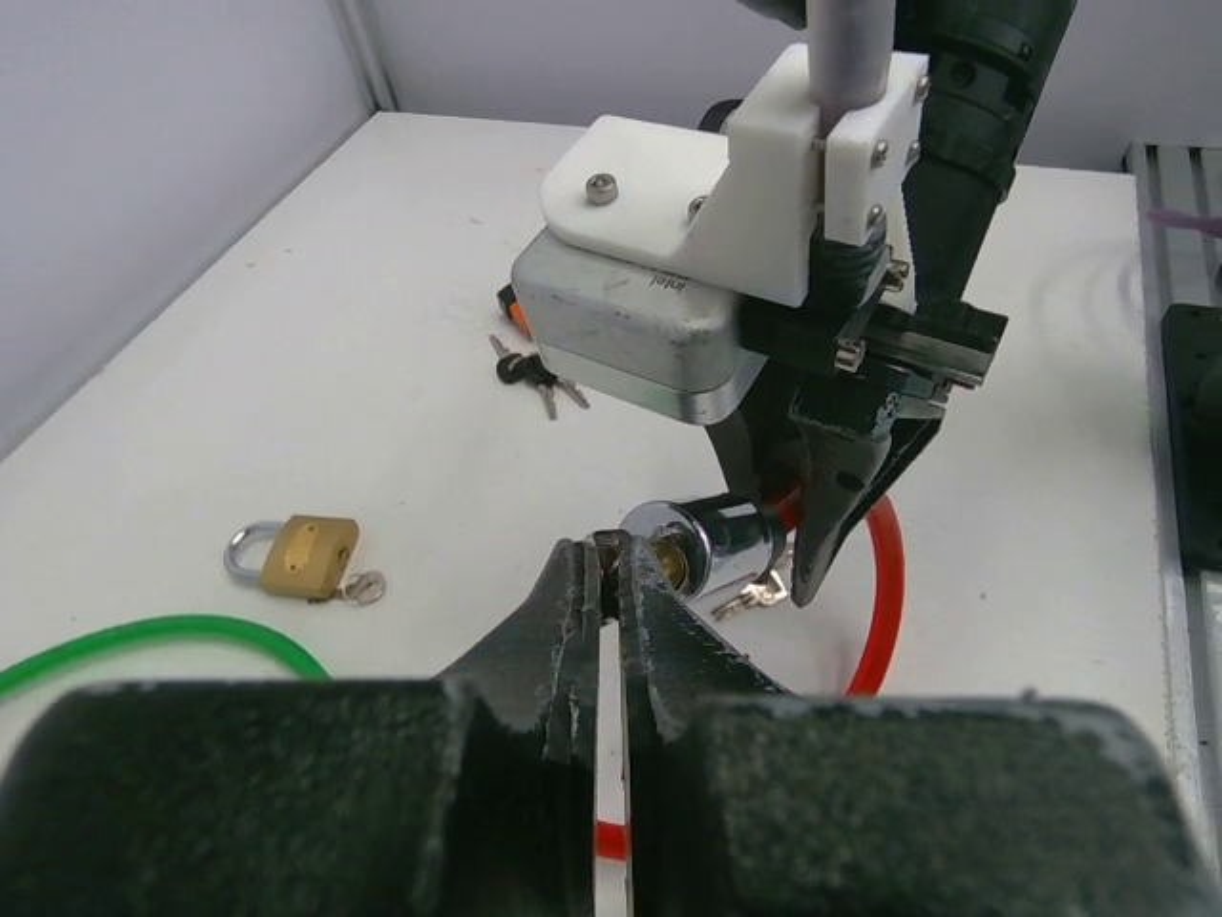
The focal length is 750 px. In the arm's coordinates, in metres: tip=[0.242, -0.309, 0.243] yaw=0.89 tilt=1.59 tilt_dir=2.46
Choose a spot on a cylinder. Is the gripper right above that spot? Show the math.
Cylinder: at (728, 539)
Where the gripper would land: (672, 850)
Offset right in the image ≈ 0.025 m
Offset up in the image ≈ 0.017 m
Image right, in the arm's axes = (cos(yaw), sin(yaw)) = (cos(0.89), sin(0.89)) = (0.629, 0.777)
Image up, in the arm's axes = (-sin(yaw), cos(yaw)) = (-0.777, 0.629)
Move = offset right * image right + offset up * image up = 0.025 * (0.629, 0.777) + 0.017 * (-0.777, 0.629) = (0.003, 0.030) m
New position = tip + move = (0.242, -0.309) + (0.003, 0.030) = (0.245, -0.279) m
Length of the move = sqrt(0.003^2 + 0.030^2) = 0.030 m
Lined up (within 0.02 m)? 0.030 >= 0.02, so no
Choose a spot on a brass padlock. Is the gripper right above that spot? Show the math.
Brass padlock: at (312, 549)
Where the gripper would land: (672, 850)
Offset right in the image ≈ -0.193 m
Offset up in the image ≈ 0.150 m
Image right, in the arm's axes = (cos(yaw), sin(yaw)) = (cos(0.89), sin(0.89)) = (0.629, 0.777)
Image up, in the arm's axes = (-sin(yaw), cos(yaw)) = (-0.777, 0.629)
Move = offset right * image right + offset up * image up = -0.193 * (0.629, 0.777) + 0.150 * (-0.777, 0.629) = (-0.238, -0.056) m
New position = tip + move = (0.242, -0.309) + (-0.238, -0.056) = (0.004, -0.365) m
Length of the move = sqrt((-0.238)^2 + (-0.056)^2) = 0.244 m
Lined up (within 0.02 m)? 0.244 >= 0.02, so no
